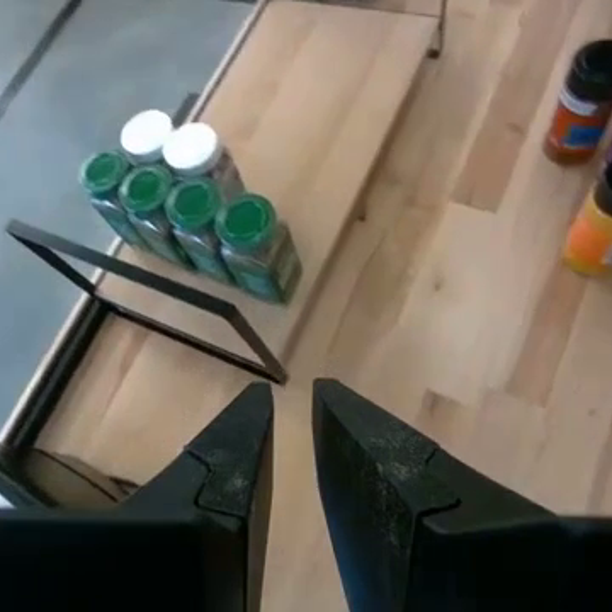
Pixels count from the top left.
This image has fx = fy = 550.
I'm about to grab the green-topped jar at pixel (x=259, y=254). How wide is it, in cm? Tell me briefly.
To grasp the green-topped jar at pixel (x=259, y=254), the gripper must open about 5.1 centimeters.
